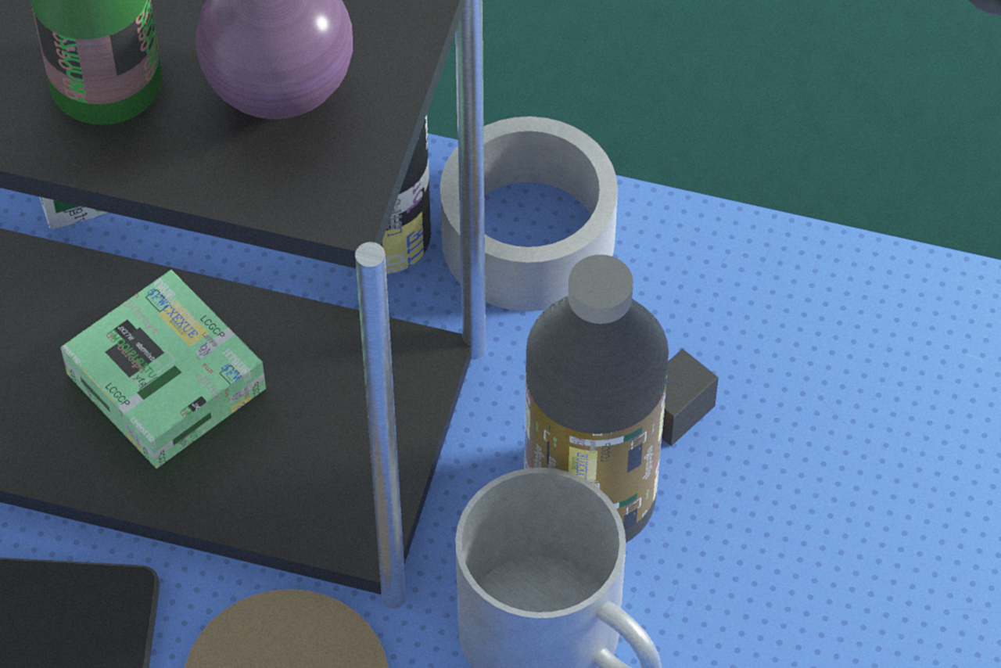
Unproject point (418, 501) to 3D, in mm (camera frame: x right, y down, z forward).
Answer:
(-42, 86, 1518)

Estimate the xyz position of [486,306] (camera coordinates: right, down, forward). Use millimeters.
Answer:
(-7, -15, 1597)

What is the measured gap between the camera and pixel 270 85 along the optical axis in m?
1.229

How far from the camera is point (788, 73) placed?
6.821 feet

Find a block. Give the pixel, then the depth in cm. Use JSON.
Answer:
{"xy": [687, 395], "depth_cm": 153.1}

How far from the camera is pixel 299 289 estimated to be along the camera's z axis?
1603 millimetres

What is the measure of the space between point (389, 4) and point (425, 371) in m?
0.302

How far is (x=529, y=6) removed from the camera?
2094 millimetres

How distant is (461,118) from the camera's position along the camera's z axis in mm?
1398

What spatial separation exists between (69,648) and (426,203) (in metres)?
0.304

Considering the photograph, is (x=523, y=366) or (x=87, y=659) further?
(x=523, y=366)

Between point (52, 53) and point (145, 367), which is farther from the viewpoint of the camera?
point (145, 367)

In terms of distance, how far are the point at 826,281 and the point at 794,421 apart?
0.297ft

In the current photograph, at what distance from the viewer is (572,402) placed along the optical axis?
4.586ft

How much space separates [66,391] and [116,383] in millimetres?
43

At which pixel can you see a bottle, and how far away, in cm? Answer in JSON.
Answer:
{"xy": [599, 389], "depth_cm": 139.2}

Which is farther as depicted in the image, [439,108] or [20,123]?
[439,108]

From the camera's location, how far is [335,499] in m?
1.518

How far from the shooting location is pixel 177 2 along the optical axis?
1.308m
